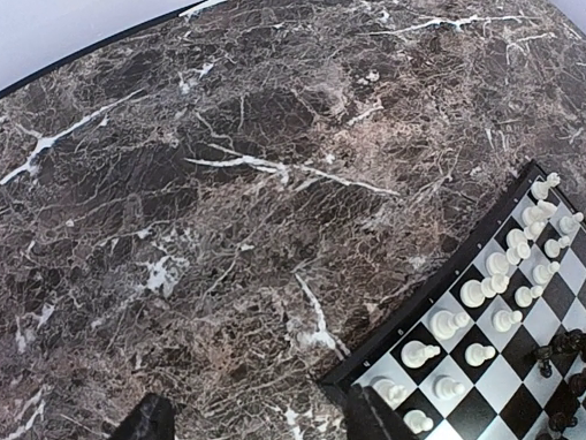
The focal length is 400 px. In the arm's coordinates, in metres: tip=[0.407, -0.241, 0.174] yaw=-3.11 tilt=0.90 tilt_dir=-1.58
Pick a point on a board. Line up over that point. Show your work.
Board: pixel (485, 431)
Spot straight below the gripper: (246, 396)
Error right in the image ≈ 0.162 m
Error up in the image ≈ -0.043 m
Image right, in the arm's axes = (cos(yaw), sin(yaw)) = (cos(-3.11), sin(-3.11)) = (-1.000, -0.032)
Image up, in the arm's axes = (-sin(yaw), cos(yaw)) = (0.032, -1.000)
Move = error right * image right + error up * image up = 0.162 * (-1.000, -0.032) + (-0.043) * (0.032, -1.000) = (-0.163, 0.038) m
New position = tip + move = (0.407, -0.241) + (-0.163, 0.038) = (0.244, -0.203) m
Length of the move = sqrt((-0.163)^2 + 0.038^2) = 0.167 m
Already lined up (within 0.02 m)? 0.167 >= 0.02, so no
